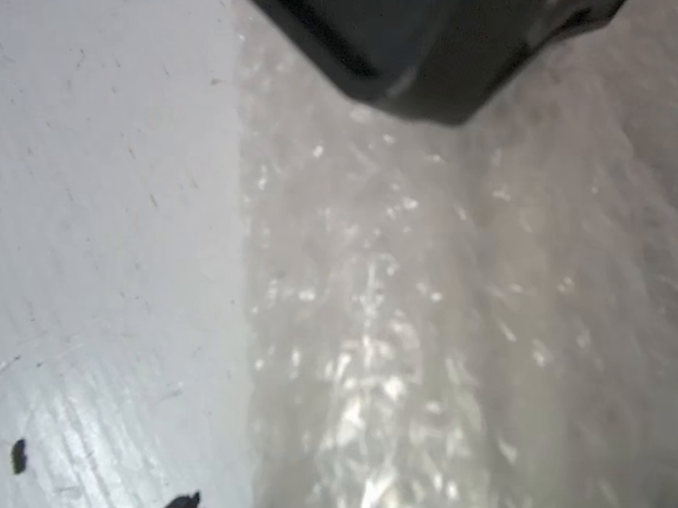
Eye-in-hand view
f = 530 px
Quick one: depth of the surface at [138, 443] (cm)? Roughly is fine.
The depth is 14 centimeters.
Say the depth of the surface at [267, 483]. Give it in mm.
Around 134 millimeters.
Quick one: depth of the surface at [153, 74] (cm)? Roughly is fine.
Somewhere near 16 centimeters.
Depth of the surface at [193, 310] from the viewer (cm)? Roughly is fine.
About 14 centimeters from the camera.
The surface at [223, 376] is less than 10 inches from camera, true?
Yes
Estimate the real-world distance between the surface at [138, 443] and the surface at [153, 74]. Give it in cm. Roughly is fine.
~9 centimeters
